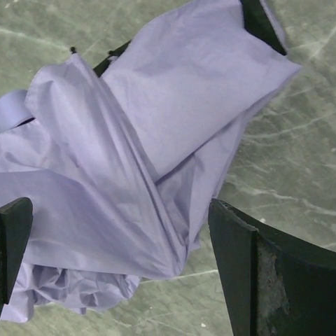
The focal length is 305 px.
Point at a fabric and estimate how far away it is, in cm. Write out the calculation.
Location: (123, 154)
Endpoints: (30, 85), (121, 300)
Size in the image = √((121 - 30)² + (300 - 85)²) = 233 px
True size ≈ 14.6 cm
Distance from the camera = focal length · true size / size in the image = 305 · 14.6 / 233 = 19.1 cm
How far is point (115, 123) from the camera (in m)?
0.177
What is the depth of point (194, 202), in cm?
17.9
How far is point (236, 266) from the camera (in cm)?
10.8
